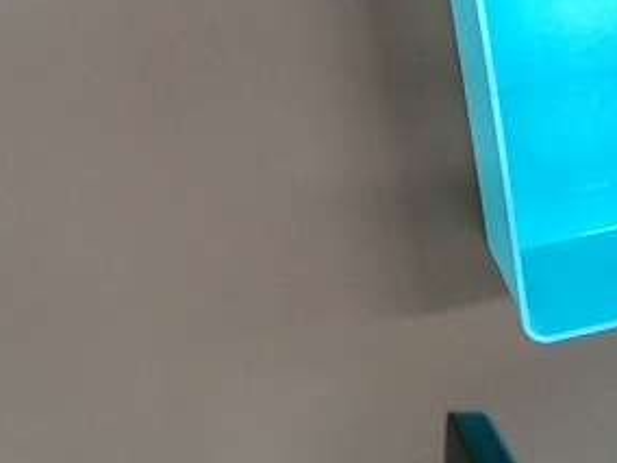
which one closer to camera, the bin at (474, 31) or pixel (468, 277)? bin at (474, 31)
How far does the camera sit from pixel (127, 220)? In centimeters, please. 56
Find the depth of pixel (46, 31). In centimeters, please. 51
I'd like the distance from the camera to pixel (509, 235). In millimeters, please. 474
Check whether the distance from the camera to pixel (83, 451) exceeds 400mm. Yes.
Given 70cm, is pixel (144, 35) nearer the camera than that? Yes.
